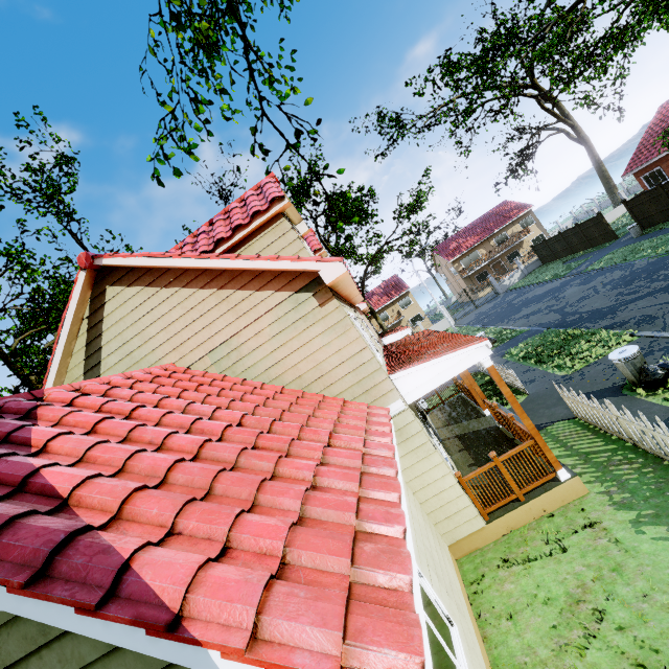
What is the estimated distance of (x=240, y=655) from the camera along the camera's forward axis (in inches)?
65.7

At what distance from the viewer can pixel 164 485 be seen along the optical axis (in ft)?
9.71

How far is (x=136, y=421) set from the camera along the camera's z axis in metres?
4.17

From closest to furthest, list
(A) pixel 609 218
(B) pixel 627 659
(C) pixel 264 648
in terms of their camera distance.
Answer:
(C) pixel 264 648
(B) pixel 627 659
(A) pixel 609 218

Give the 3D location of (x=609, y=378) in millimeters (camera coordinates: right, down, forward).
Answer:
(7913, 1276, 9609)

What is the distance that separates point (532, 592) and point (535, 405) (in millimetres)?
6617

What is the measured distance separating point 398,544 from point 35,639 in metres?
2.53

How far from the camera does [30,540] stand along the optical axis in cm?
201

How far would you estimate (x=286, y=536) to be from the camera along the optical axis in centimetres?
244

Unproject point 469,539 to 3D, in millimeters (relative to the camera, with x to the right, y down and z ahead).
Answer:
(2717, 4123, 6715)

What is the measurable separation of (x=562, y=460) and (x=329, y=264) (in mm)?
6891

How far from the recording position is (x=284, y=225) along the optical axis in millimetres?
7387

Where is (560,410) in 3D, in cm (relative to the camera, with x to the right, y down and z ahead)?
(652, 218, 963)

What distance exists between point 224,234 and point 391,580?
7.05 m

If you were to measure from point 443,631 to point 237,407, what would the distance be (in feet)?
12.8

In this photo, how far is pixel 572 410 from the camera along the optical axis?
8.84 m

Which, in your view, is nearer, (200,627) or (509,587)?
(200,627)

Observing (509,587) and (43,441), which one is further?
(509,587)

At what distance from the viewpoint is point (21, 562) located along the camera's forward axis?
1.92 metres

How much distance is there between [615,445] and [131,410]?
9.22 meters

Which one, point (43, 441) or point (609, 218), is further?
point (609, 218)

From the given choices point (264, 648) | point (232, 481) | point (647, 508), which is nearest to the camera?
point (264, 648)

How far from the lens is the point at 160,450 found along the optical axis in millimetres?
3570
